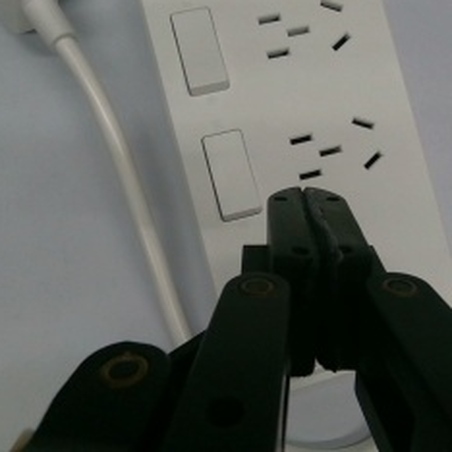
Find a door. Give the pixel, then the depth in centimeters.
not in frame
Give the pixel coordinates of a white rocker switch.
(232, 172)
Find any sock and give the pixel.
sock not found
